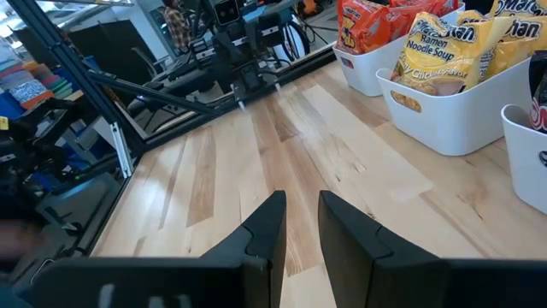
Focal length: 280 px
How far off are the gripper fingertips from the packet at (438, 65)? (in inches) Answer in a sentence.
The distance separating the packet at (438, 65) from the fingertips is 10.2 inches.
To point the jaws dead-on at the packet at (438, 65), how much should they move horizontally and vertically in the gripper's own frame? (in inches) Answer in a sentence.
The alignment correction needed for the packet at (438, 65) in the gripper frame is 6.1 inches right and 1.7 inches up.
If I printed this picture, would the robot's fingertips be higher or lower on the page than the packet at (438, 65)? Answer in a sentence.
In the picture, the robot's fingertips appear lower than the packet at (438, 65).
